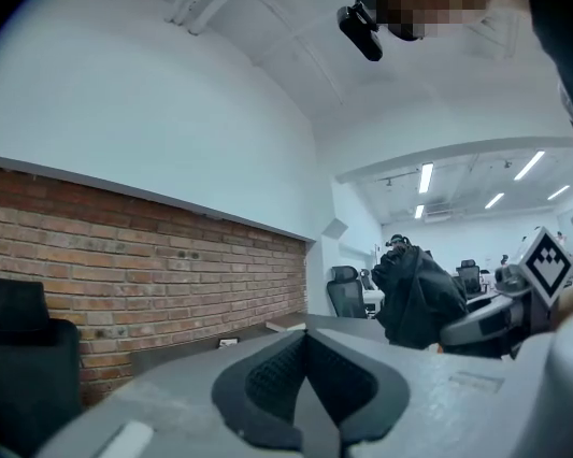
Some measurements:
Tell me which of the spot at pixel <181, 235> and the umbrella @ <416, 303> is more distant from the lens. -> the spot at pixel <181, 235>
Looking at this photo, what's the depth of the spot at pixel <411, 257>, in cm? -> about 19.9 cm
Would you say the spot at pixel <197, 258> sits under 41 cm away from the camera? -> no
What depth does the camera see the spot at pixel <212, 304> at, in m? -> about 0.787 m
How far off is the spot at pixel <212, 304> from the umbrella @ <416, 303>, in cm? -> about 90.5 cm
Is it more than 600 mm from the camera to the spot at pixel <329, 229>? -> yes
